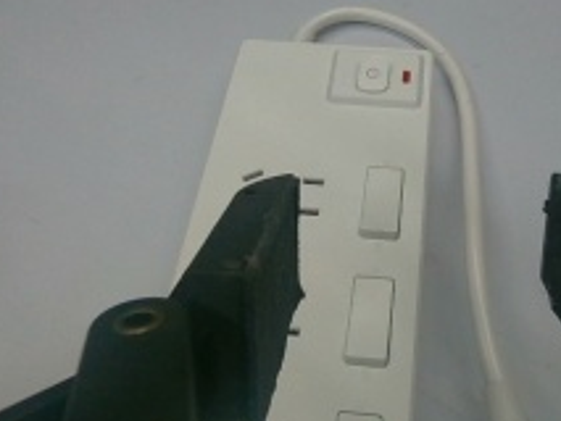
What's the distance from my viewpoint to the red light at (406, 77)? 229 mm
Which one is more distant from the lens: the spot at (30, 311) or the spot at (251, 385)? The spot at (30, 311)
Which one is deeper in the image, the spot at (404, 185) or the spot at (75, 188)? The spot at (75, 188)
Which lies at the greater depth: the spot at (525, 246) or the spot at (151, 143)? The spot at (151, 143)
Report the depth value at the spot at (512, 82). 251 mm
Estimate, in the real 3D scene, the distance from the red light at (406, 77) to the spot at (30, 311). 173 mm
